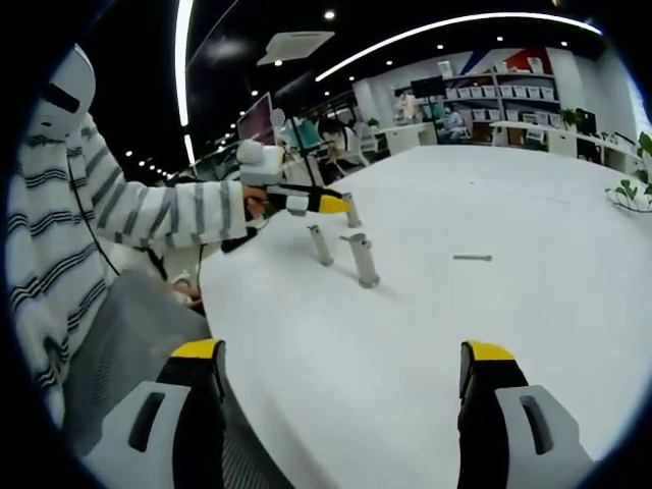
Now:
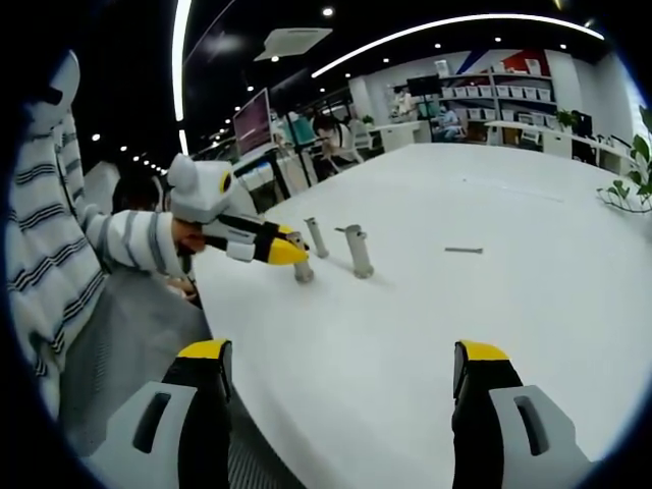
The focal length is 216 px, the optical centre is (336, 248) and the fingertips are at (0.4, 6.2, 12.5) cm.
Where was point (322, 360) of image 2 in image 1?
[326, 370]
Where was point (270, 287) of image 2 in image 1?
[274, 294]
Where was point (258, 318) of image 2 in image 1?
[261, 326]
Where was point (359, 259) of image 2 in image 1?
[364, 268]
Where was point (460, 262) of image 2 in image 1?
[467, 269]
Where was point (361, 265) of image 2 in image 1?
[366, 274]
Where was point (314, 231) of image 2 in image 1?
[317, 239]
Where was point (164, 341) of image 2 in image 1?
[165, 347]
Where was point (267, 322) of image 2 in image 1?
[270, 330]
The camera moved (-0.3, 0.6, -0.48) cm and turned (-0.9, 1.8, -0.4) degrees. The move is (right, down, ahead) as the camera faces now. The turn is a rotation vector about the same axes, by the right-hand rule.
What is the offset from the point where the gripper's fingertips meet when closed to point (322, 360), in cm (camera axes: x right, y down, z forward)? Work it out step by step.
Match in image 1: (326, 370)
Lens distortion: too large to triangulate
Depth ≈ 18.3 cm
Right of the camera ≈ -1.3 cm
Down from the camera ≈ 10.4 cm
Offset = (right, down, depth) - fingertips = (-1.3, 10.4, 18.3) - (0.4, 6.2, 12.5) = (-1.7, 4.2, 5.8) cm
Between the fingers? no
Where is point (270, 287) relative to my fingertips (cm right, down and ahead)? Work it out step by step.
Match in image 1: (274, 294)
Lens distortion: small
With the camera's turn undone = (274, 294) rotated by (0.9, -1.8, 0.4) degrees = (266, 290)
Parallax in x = 266 - 270 = -4 px, too small to triangulate
Depth ≈ 30.2 cm
Right of the camera ≈ -9.6 cm
Down from the camera ≈ 5.7 cm
Offset = (right, down, depth) - fingertips = (-9.6, 5.7, 30.2) - (0.4, 6.2, 12.5) = (-10.0, -0.5, 17.7) cm
Between the fingers? no
